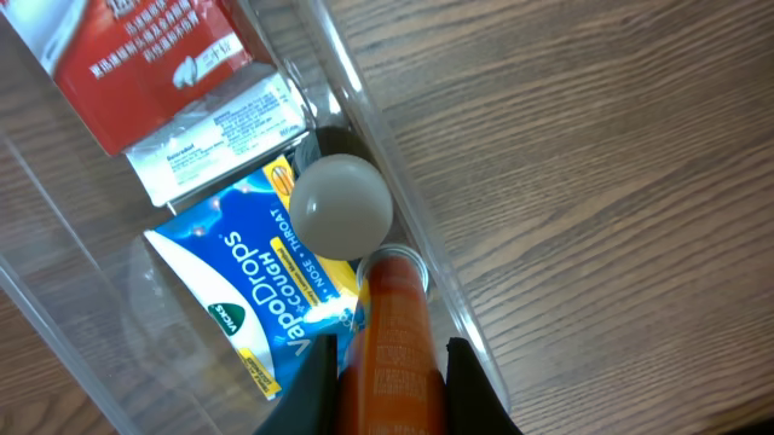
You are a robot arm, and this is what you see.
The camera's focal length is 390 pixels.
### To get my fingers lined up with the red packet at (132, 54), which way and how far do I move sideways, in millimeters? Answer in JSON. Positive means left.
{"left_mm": 90}

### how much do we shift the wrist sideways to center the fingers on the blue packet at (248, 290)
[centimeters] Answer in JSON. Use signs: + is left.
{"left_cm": 7.0}

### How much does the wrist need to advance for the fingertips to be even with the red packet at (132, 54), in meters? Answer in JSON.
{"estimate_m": 0.078}

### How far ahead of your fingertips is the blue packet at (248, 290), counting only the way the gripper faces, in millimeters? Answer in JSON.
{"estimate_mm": 89}

